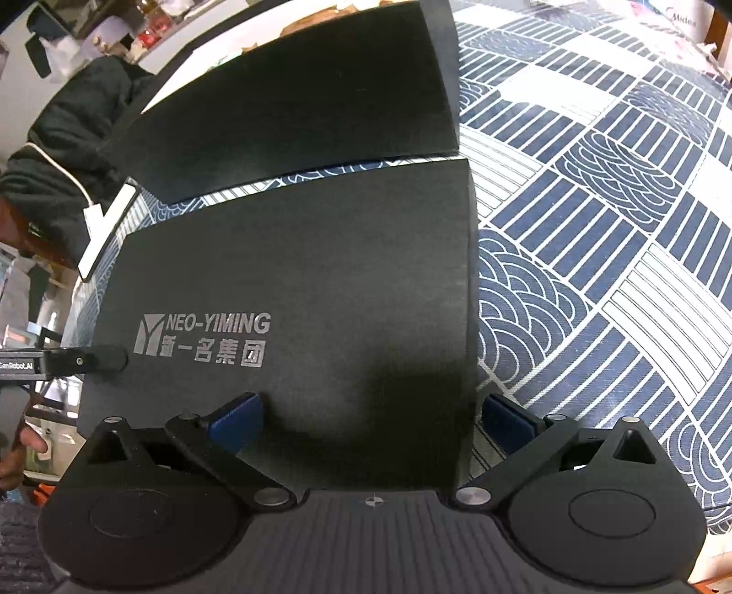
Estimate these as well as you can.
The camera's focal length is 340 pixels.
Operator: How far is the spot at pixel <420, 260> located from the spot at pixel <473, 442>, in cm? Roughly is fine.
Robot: 9 cm
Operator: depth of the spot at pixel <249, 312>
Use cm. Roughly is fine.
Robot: 16 cm
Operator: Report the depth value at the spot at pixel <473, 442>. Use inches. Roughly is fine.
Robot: 6 in
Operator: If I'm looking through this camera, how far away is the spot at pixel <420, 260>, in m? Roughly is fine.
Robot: 0.14 m
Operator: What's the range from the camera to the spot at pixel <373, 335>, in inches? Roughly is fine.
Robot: 5 in
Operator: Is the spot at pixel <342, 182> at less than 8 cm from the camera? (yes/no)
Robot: no
